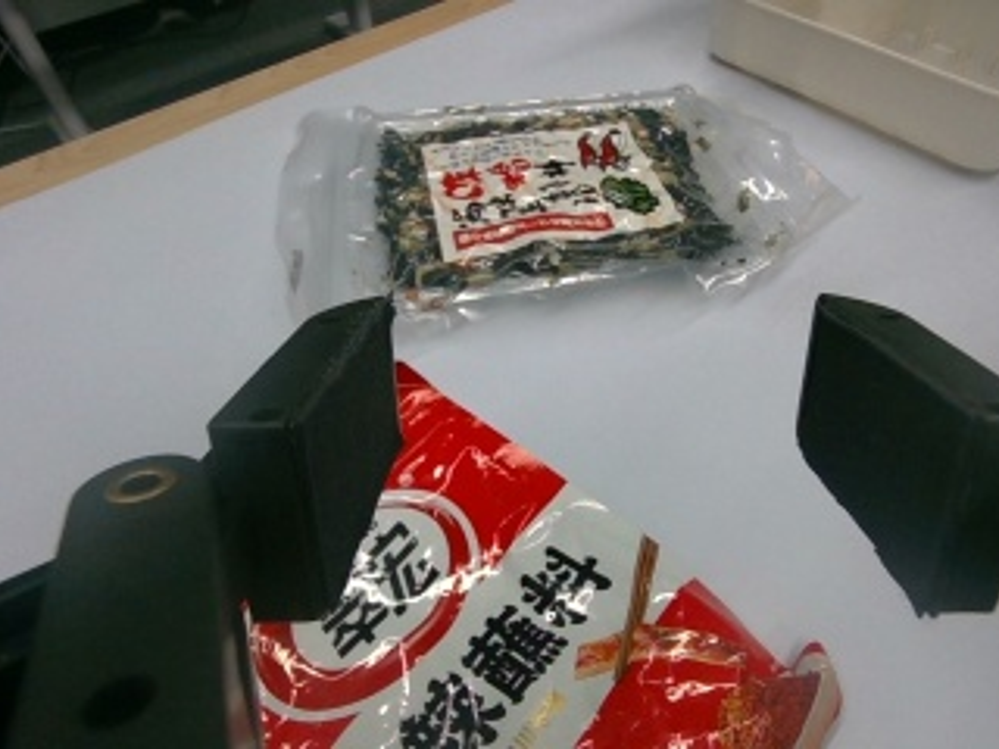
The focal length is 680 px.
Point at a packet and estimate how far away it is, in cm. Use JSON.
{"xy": [463, 204], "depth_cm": 34.2}
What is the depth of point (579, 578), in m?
0.233
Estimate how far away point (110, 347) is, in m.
0.297
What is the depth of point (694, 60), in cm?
47.6
